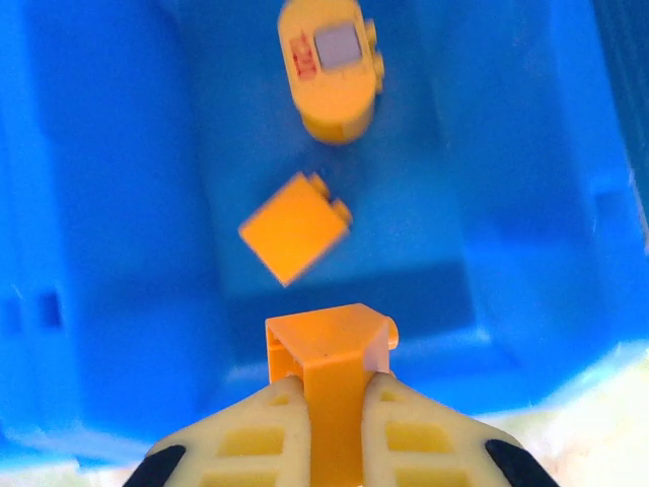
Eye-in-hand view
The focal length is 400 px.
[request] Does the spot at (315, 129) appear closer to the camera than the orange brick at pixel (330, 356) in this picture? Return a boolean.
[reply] False
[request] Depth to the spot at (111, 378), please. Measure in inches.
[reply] 4.5 in
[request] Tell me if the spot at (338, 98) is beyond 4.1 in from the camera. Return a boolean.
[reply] True
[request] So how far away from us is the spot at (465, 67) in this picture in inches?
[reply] 5.9 in
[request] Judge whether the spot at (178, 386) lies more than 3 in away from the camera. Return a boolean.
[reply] True
